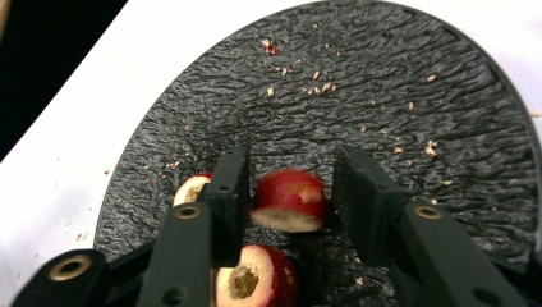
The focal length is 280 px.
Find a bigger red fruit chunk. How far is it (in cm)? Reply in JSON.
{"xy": [288, 210], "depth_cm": 9.0}
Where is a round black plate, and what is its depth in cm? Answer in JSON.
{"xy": [423, 91], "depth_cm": 10.7}
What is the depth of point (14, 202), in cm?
30.9
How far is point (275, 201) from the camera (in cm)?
9.1
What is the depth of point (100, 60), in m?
0.38
